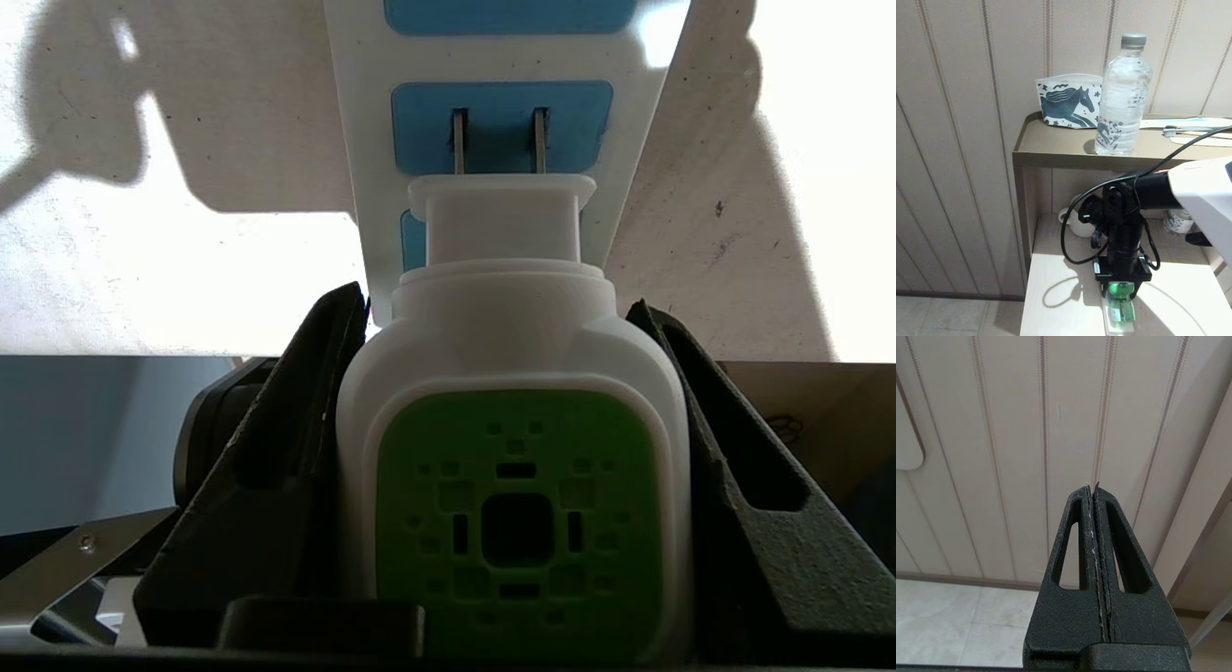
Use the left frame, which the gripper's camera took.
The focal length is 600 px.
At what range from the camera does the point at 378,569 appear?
0.076 meters

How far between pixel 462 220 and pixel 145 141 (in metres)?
0.077

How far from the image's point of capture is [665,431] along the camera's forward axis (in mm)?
78

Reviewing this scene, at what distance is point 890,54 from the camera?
11.6cm

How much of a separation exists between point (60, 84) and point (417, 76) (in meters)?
0.068

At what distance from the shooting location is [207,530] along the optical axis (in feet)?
0.237

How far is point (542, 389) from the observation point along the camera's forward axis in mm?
77

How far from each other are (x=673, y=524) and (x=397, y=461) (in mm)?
36

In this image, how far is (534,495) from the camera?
76mm

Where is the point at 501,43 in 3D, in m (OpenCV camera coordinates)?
(0.009, -0.049, 0.100)

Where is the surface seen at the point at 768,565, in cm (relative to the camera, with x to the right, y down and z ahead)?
(3.7, 2.7, 6.9)

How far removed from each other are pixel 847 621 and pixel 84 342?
19.9cm

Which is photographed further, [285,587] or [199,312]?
[199,312]

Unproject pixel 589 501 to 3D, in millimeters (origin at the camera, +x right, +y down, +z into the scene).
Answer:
(18, 21, 75)

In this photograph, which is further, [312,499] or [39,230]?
[39,230]

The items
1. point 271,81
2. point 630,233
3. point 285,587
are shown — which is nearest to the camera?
point 285,587

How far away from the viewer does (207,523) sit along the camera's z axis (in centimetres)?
7.3

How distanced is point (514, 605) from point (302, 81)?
0.319ft

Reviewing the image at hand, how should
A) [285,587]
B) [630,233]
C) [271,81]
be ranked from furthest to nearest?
[630,233]
[271,81]
[285,587]

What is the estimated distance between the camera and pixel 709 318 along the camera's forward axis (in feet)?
0.621

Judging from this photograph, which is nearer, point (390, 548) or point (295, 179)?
point (390, 548)

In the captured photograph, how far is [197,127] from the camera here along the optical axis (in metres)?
0.121

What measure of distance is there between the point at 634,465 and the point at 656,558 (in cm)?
1.2
